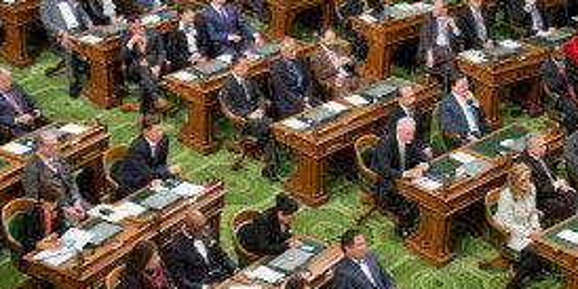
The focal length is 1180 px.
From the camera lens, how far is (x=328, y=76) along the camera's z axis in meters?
11.9

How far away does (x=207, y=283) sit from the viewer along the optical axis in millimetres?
8620

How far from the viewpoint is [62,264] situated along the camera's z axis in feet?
27.8

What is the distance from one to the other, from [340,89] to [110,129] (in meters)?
2.39

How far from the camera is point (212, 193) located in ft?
31.2

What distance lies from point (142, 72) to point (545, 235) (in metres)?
4.87

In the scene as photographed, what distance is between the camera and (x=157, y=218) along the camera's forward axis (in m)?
9.07

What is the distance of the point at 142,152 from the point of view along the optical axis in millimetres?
9831

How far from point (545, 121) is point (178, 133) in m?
3.94

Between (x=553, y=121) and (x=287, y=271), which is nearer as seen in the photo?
(x=287, y=271)

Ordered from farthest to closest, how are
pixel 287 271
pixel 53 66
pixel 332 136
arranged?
pixel 53 66 > pixel 332 136 > pixel 287 271

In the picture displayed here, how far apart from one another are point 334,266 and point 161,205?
155 centimetres

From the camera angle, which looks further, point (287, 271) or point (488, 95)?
point (488, 95)

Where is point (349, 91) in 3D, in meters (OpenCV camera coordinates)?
(0.59, -0.52, 11.67)

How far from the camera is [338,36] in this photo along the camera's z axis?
48.0ft

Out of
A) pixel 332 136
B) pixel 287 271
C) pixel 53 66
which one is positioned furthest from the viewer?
pixel 53 66

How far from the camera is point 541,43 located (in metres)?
12.8

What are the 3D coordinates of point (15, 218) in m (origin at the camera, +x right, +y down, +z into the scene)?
(-2.07, 0.56, 9.05)

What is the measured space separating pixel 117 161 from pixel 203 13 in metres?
3.22

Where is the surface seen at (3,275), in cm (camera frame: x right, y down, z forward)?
(-229, 105, 960)

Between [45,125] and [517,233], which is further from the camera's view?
[45,125]

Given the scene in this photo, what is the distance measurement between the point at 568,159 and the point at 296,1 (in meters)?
4.97

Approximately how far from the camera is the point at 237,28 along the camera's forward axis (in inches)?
510
